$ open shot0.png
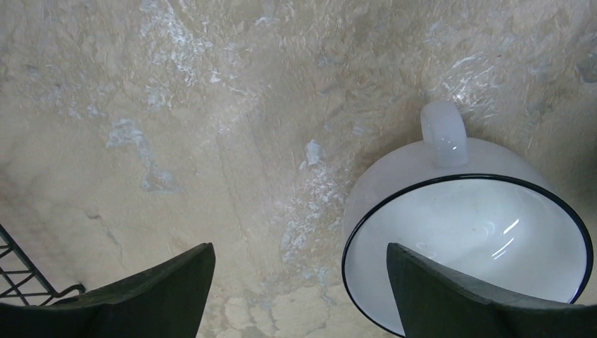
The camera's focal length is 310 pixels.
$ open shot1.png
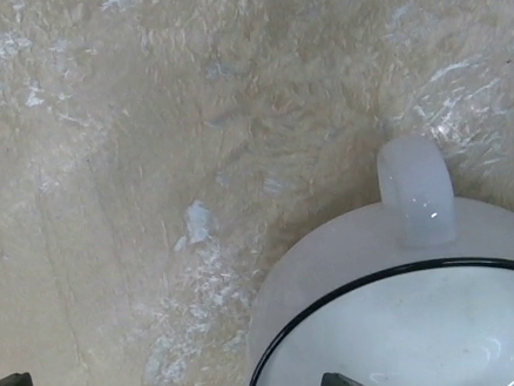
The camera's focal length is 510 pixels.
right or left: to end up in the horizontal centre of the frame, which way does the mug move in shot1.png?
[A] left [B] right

[A]

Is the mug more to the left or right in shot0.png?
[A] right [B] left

[A]

